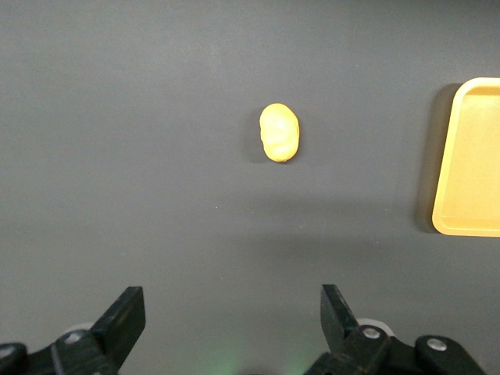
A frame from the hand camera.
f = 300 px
The span of the potato at (280, 132) from edge to edge is 6.2 cm.
The longest visible dimension of the potato at (280, 132) is 9.3 cm.
The distance between the lens and the tray at (469, 155) is 51.9 cm.
